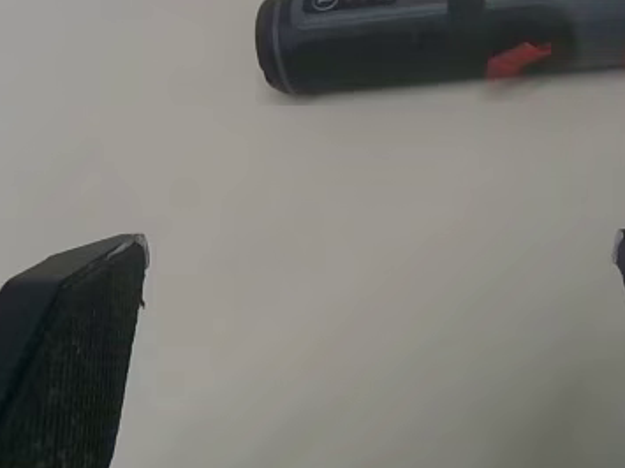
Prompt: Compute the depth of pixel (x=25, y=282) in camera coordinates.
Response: 0.077 m

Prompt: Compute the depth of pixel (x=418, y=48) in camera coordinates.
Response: 0.193 m

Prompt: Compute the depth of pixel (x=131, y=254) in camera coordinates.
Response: 0.097 m

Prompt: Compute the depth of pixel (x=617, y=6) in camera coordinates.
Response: 0.176 m

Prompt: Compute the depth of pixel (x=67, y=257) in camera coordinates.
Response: 0.092 m

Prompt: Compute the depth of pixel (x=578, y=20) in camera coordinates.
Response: 0.179 m

